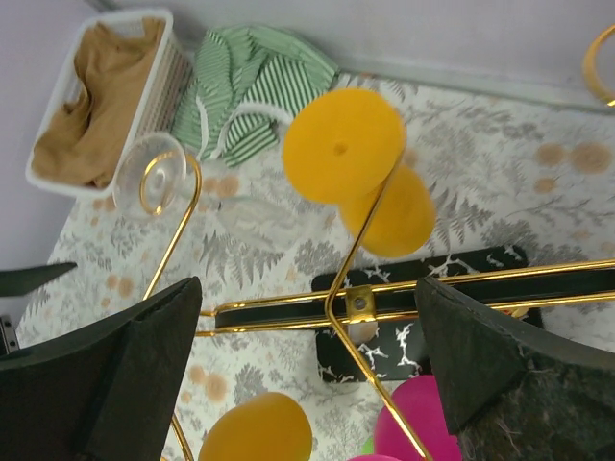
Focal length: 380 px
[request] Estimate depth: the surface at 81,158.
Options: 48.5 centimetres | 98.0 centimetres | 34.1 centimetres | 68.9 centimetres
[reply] 68.9 centimetres
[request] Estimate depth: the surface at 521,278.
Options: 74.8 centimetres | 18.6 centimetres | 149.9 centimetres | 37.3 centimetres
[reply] 18.6 centimetres
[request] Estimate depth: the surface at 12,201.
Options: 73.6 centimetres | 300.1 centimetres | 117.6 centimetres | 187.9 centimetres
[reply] 73.6 centimetres
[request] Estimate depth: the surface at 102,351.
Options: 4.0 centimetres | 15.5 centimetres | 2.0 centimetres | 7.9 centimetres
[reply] 7.9 centimetres
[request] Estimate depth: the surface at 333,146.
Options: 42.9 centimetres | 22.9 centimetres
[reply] 22.9 centimetres
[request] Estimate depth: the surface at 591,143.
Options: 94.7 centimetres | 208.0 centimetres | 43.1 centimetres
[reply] 43.1 centimetres
